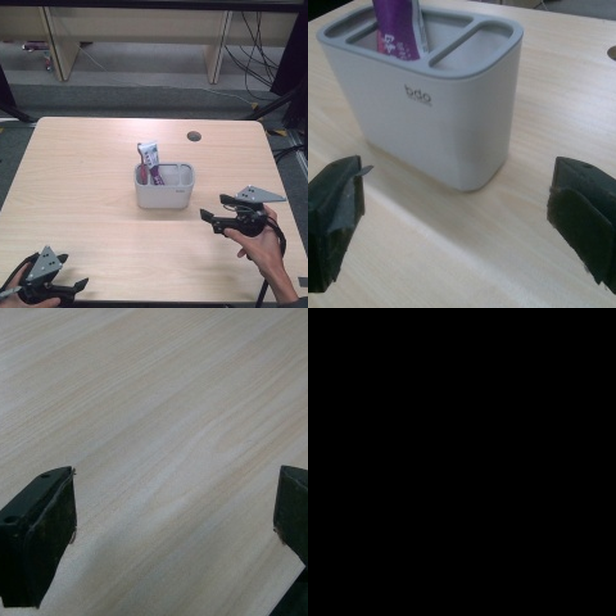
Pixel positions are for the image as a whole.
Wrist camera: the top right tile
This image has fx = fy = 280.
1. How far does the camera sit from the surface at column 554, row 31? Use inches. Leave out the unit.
16.3
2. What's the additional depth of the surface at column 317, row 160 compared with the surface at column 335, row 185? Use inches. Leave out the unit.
7.6
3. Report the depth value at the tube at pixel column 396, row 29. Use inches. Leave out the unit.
8.0
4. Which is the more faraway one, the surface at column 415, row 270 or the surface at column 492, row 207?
surface at column 492, row 207
